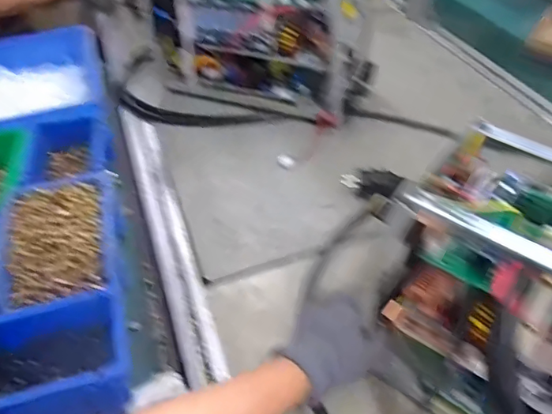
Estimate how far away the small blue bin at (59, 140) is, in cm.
72.0
